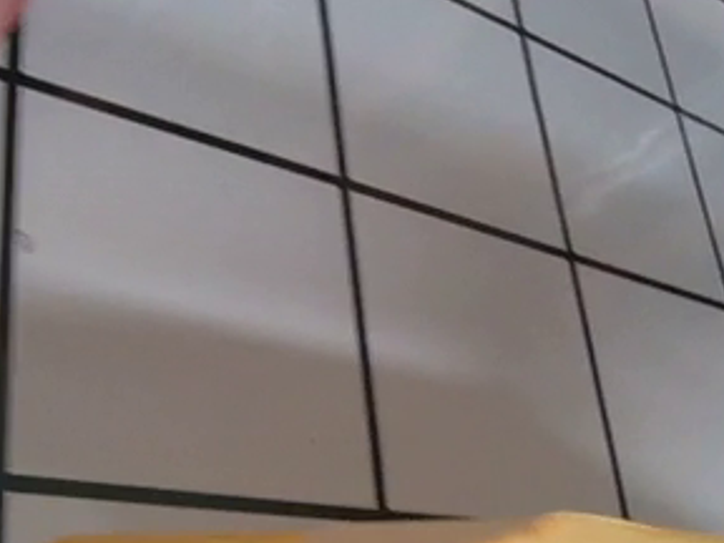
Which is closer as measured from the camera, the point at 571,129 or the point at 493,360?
the point at 493,360

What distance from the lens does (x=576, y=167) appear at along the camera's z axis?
0.384 m

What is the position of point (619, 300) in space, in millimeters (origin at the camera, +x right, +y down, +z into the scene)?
(92, 11, 362)

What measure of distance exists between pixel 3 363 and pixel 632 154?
0.288m

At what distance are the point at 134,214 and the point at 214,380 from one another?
0.149ft

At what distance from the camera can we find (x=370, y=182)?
304 millimetres

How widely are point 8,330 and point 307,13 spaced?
0.513ft

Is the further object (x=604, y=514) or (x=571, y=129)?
(x=571, y=129)

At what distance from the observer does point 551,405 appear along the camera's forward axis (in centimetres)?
31.3

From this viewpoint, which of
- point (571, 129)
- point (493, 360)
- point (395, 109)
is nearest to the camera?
point (493, 360)

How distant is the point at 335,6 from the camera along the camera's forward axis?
13.07 inches

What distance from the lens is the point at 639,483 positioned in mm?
324

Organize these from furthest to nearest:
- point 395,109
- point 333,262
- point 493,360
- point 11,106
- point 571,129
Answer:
point 571,129, point 395,109, point 493,360, point 333,262, point 11,106

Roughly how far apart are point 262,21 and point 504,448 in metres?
0.146

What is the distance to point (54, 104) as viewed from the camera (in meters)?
0.243

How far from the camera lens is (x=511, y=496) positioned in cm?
28.3

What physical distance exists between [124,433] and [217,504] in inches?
1.06

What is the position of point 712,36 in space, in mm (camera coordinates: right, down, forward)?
(176, -117, 521)

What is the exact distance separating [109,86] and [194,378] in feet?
0.262

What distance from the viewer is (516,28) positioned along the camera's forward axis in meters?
0.399

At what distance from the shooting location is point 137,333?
9.01 inches

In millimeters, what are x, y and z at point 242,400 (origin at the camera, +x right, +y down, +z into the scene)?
(-29, 32, 239)

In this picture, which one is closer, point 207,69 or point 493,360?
point 207,69
